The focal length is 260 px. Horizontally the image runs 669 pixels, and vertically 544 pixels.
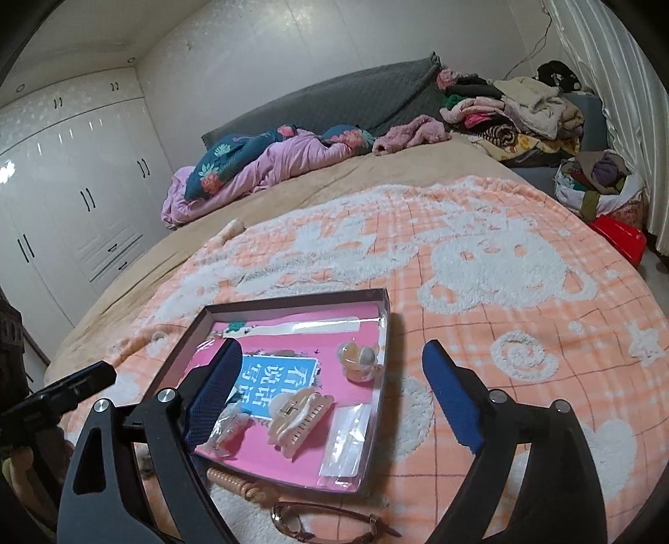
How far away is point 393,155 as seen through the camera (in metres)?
1.13

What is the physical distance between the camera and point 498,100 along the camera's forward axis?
1.02 m

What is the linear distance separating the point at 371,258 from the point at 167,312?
482 millimetres

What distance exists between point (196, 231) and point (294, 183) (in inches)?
22.24

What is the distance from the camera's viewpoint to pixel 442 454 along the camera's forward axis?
153 millimetres

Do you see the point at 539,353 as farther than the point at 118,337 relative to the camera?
No

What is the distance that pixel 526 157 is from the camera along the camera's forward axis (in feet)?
3.32

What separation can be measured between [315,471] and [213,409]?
0.520 feet

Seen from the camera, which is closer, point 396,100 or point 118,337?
point 118,337

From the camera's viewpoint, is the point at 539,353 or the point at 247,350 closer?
the point at 539,353

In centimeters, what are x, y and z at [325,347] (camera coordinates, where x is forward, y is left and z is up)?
(29.9, 0.9, -8.6)

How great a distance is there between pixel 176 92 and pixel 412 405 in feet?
10.38

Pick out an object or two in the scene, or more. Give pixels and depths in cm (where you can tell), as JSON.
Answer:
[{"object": "beaded bracelet", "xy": [232, 481]}, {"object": "red tub", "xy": [618, 238]}, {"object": "watch", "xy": [317, 522]}, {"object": "pink floor", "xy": [352, 330], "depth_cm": 30.9}, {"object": "small round clip", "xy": [359, 357], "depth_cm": 22.4}, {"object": "purple quilt", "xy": [267, 167], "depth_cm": 140.0}]

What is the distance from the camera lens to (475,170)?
2.169 ft

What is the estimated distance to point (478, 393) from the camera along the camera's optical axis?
7.0cm

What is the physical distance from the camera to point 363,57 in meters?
1.50

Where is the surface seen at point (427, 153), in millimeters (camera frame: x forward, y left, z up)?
(988, -419, 538)

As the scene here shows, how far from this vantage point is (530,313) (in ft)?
0.74
